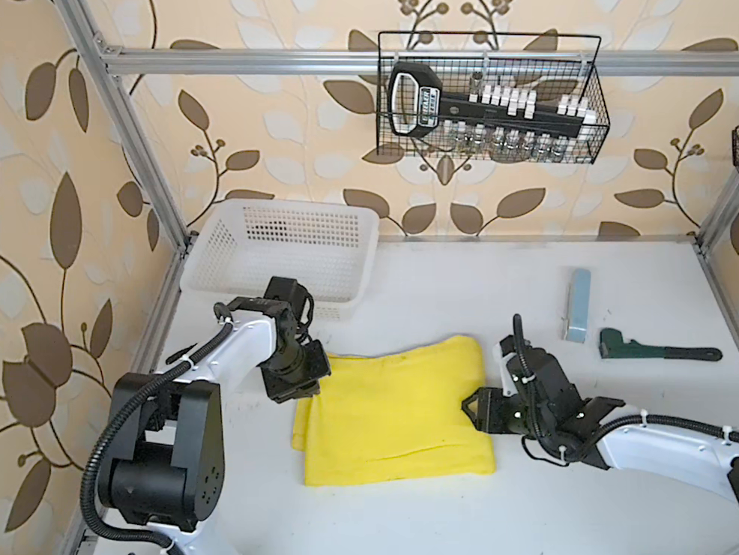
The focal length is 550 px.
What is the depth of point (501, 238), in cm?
125.6
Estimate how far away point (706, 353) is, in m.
1.025
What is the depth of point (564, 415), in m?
0.705
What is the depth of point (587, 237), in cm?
126.8
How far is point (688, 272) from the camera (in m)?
1.177
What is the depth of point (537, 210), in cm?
121.4
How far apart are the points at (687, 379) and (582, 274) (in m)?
0.272
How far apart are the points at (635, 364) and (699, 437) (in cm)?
53.3
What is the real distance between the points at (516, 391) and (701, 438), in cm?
24.0
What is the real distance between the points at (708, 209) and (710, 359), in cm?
36.6
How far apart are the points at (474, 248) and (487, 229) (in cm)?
5.6
